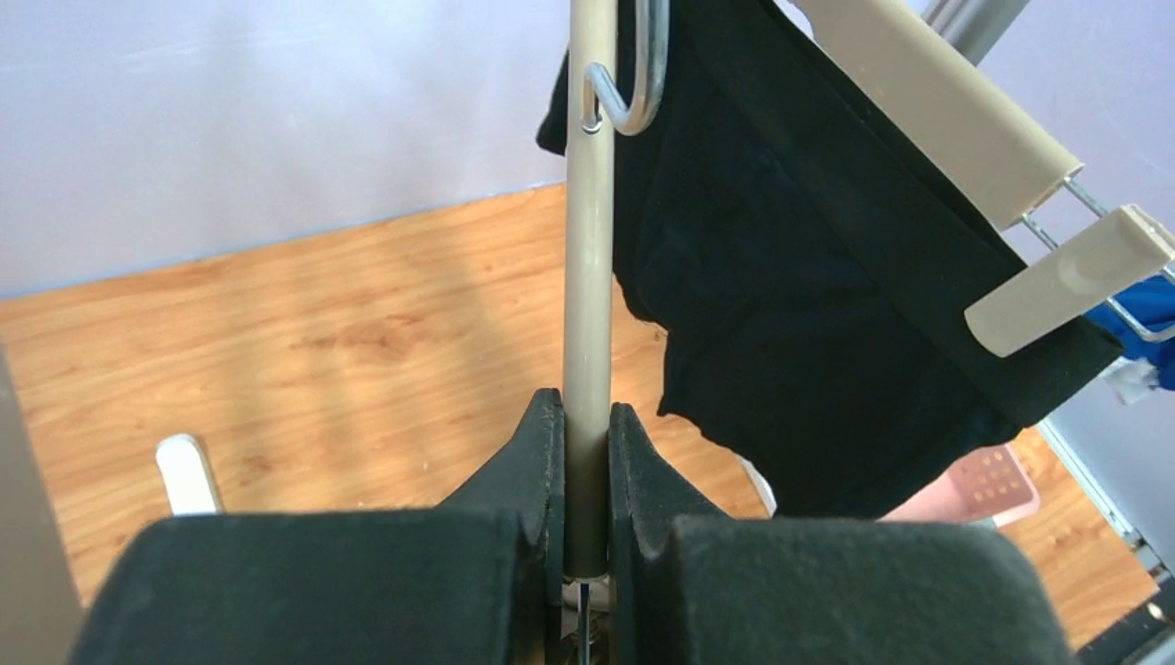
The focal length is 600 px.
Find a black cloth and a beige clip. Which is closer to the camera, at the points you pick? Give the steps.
Black cloth: at (809, 255), depth ≈ 27.2 cm
Beige clip: at (1124, 248), depth ≈ 16.7 cm
Depths: 16.7 < 27.2
Answer: beige clip
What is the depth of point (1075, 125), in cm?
67.1
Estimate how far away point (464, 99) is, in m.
0.591
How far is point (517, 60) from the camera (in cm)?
57.6
